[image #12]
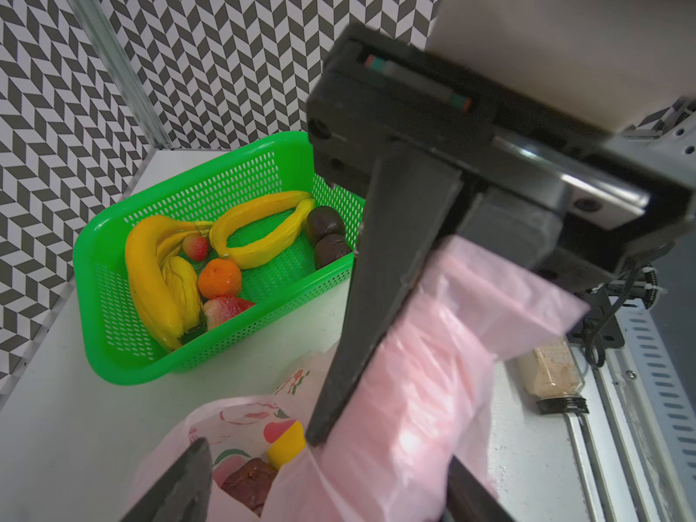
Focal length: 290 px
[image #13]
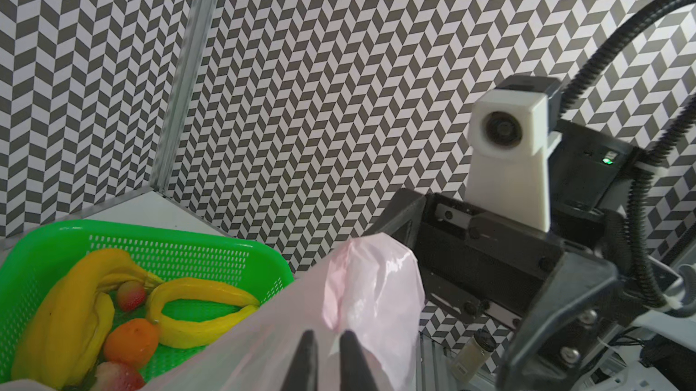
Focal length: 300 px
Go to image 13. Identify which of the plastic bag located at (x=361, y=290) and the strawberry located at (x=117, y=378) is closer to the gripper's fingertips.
The plastic bag

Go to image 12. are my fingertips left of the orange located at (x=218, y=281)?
No

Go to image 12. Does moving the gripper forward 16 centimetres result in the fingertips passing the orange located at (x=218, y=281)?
No

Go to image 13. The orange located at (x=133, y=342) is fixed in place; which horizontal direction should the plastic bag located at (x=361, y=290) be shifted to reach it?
Left

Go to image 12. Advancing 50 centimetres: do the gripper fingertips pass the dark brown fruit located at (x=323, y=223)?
Yes

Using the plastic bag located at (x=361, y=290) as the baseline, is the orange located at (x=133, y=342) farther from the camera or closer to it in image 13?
Farther

